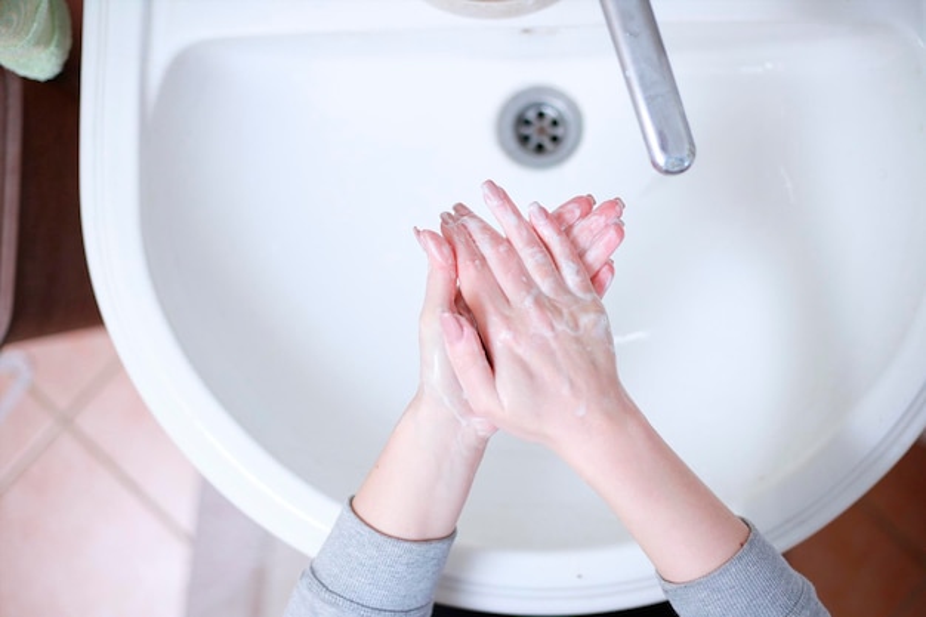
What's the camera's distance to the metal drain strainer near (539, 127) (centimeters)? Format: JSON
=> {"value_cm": 104.4}
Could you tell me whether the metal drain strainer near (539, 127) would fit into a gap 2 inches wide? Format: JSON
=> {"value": false}
